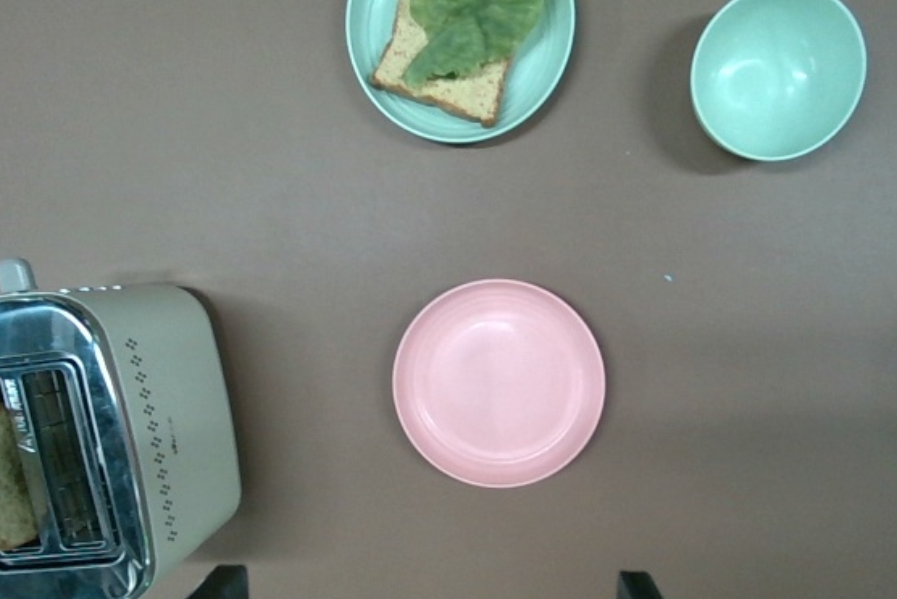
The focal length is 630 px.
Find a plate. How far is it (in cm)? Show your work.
Pixel: (497, 370)
Opposite edges: (392, 383), (604, 383)
Size in the image = 604 − 392 = 212 px
True size ≈ 20.1 cm
Depth = focal length × true size ÷ size in the image = 630 × 20.1 ÷ 212 = 59.7 cm
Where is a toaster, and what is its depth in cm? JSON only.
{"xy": [107, 376], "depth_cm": 45.7}
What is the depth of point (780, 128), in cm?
53.6
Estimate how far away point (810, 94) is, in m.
0.525
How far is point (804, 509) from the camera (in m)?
0.604
